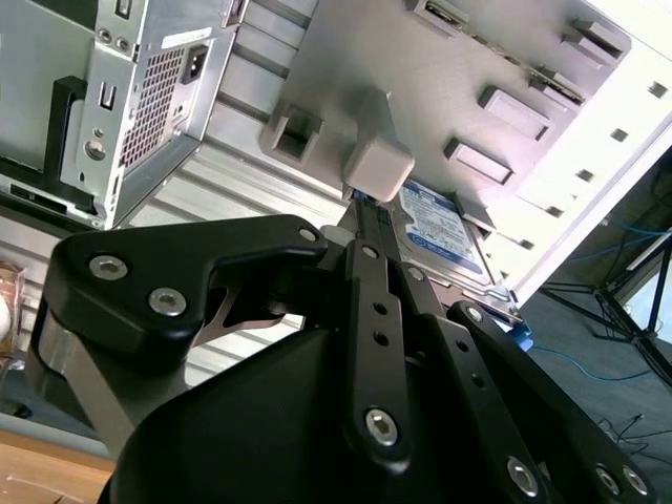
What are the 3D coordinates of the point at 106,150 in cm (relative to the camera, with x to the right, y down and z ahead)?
(-10.2, -4.4, 18.3)

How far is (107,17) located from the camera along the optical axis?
0.507 ft

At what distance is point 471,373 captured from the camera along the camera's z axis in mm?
86

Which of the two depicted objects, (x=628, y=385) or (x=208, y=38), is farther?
(x=628, y=385)

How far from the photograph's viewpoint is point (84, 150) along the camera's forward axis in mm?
184

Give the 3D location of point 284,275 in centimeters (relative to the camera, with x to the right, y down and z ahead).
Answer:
(-1.3, 0.7, 10.9)

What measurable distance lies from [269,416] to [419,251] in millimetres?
195

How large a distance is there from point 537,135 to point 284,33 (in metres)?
0.212

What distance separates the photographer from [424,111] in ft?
1.075

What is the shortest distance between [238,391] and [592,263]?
1.524 meters

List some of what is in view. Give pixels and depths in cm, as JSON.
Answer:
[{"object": "disk", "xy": [436, 225], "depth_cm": 29.8}]

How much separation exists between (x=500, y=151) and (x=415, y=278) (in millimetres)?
260

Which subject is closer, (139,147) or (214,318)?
(214,318)

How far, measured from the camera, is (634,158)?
34.8cm

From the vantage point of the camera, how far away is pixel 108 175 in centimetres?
19.0

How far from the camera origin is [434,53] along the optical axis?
1.002ft

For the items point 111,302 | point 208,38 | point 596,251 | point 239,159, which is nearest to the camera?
point 111,302

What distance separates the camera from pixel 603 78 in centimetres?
31.0
